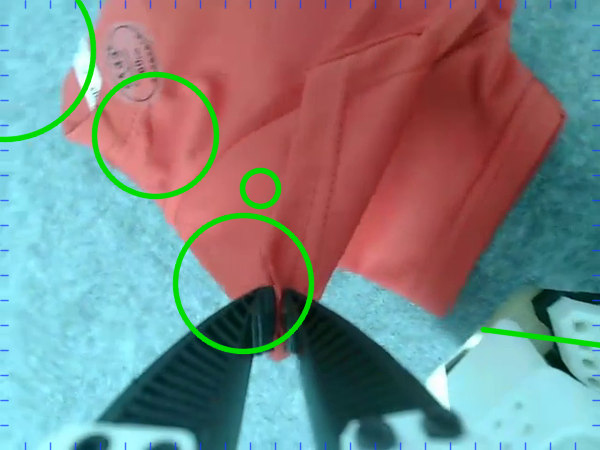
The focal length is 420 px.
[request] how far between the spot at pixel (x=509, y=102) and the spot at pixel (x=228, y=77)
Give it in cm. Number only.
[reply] 11.3
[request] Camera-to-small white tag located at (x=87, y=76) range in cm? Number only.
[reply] 20.2
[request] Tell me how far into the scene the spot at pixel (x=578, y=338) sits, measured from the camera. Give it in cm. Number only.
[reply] 18.1
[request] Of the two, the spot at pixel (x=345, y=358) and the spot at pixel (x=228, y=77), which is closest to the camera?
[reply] spot at pixel (x=345, y=358)
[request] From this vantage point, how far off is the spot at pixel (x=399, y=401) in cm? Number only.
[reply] 8.3
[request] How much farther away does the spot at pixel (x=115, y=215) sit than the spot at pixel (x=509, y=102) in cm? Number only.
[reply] 7.4
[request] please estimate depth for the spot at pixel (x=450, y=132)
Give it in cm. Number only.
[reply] 17.0
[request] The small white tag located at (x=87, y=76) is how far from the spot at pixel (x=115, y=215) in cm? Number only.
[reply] 7.6
